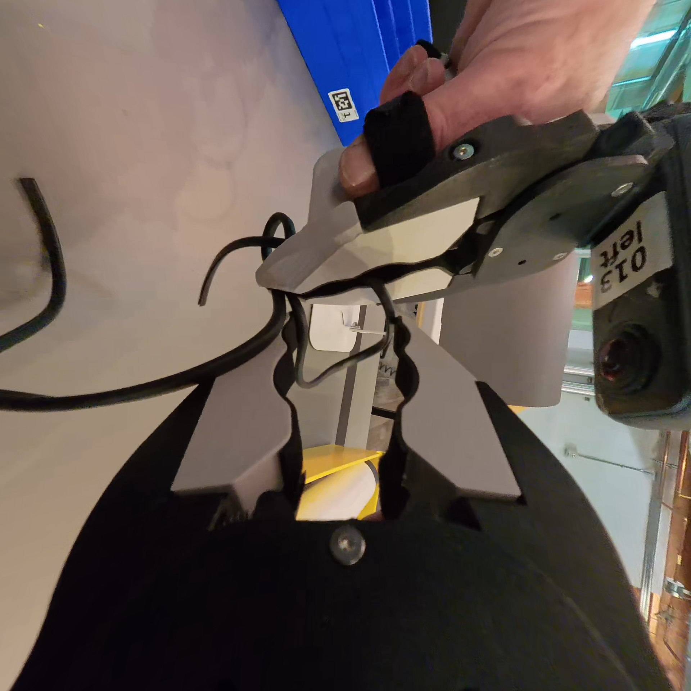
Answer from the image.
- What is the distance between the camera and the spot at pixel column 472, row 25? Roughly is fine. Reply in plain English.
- The range from the camera to the spot at pixel column 472, row 25 is 5 inches.
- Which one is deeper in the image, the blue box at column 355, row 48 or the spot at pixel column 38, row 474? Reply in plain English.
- When the spot at pixel column 38, row 474 and the blue box at column 355, row 48 are compared by camera distance, the farther is the blue box at column 355, row 48.
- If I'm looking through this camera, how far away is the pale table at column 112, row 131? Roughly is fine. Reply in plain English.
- The pale table at column 112, row 131 sits 8 inches from the camera.
